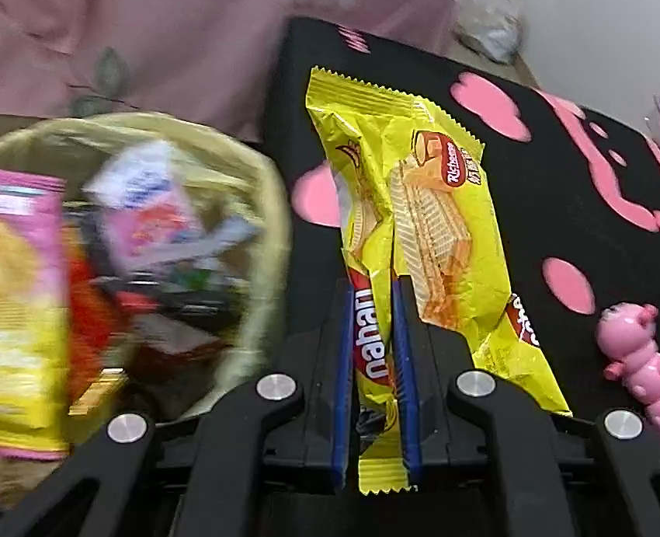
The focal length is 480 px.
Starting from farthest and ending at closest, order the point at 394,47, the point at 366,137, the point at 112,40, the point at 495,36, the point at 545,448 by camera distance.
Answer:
the point at 495,36, the point at 112,40, the point at 394,47, the point at 366,137, the point at 545,448

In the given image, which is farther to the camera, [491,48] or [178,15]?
[491,48]

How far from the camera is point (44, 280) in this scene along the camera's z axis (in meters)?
0.18

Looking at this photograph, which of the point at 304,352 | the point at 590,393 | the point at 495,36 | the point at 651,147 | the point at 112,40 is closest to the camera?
the point at 304,352

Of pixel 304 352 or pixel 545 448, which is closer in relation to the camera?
pixel 545 448

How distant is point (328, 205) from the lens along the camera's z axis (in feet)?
0.83

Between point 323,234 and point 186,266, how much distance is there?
0.07 metres

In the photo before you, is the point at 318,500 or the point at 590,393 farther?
the point at 590,393

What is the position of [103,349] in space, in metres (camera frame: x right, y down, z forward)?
(-0.107, 0.042, 0.208)

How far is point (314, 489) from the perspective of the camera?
0.07m

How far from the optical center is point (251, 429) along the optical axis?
0.07 metres

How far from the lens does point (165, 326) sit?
0.750 feet

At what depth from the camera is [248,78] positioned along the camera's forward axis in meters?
0.49

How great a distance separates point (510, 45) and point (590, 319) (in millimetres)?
1727

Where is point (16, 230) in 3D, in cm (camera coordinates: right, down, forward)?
(-14.3, -1.0, 18.3)

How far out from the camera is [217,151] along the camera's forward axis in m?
0.27

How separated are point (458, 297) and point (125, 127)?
23.6cm

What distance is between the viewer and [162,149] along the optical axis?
25.9 centimetres

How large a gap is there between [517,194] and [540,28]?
1.65m

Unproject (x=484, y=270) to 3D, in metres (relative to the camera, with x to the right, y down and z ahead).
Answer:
(0.047, 0.001, 0.142)

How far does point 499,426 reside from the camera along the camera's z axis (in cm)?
7.0

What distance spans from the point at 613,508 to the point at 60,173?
12.61 inches

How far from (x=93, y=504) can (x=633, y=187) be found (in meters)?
0.50
